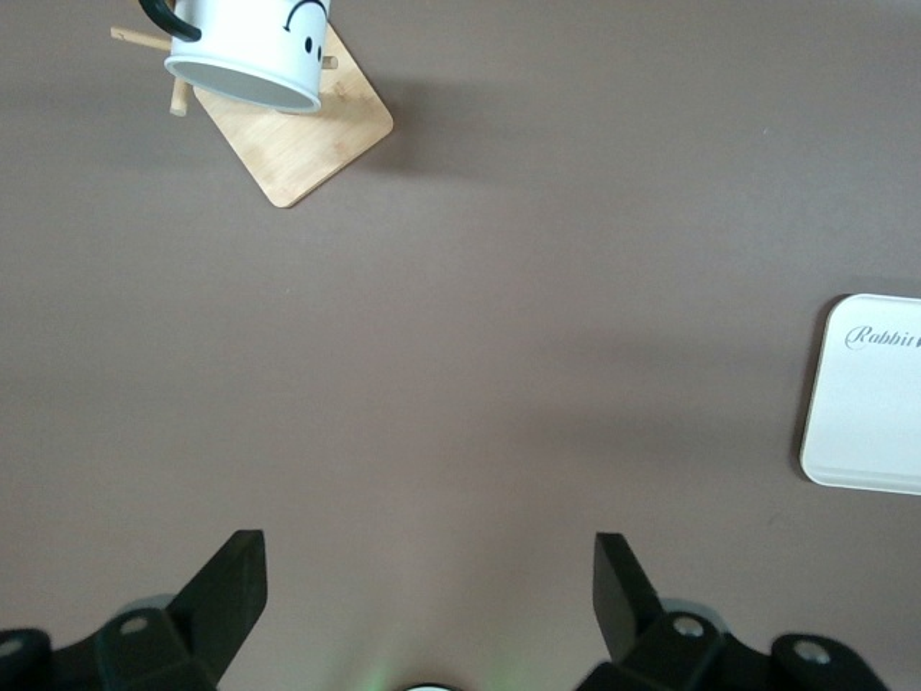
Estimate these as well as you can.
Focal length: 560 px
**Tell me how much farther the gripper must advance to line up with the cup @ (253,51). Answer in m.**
0.178 m or so.

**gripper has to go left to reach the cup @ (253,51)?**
Yes

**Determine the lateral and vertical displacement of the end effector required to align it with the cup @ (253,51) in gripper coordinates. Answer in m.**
Move the gripper 0.113 m to the left and 0.223 m up.

